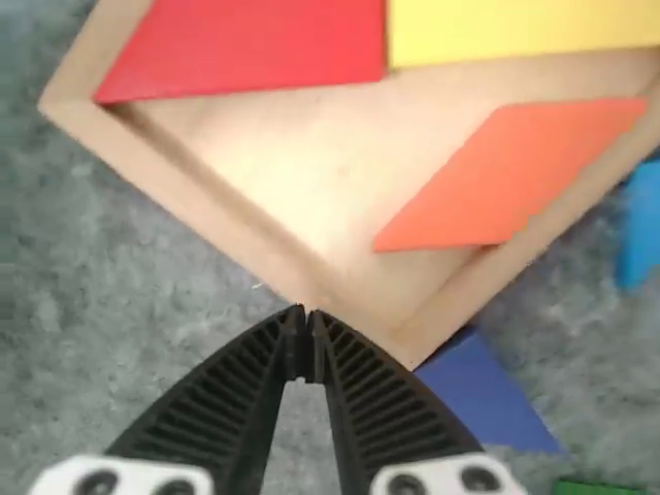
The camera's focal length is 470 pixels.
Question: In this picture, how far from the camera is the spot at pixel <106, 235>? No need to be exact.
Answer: approximately 14 cm

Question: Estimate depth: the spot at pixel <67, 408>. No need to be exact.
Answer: approximately 16 cm

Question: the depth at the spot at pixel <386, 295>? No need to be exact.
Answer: approximately 13 cm

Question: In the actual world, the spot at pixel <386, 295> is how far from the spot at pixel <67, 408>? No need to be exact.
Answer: approximately 11 cm

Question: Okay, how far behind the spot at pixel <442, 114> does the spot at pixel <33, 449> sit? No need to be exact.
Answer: approximately 4 cm

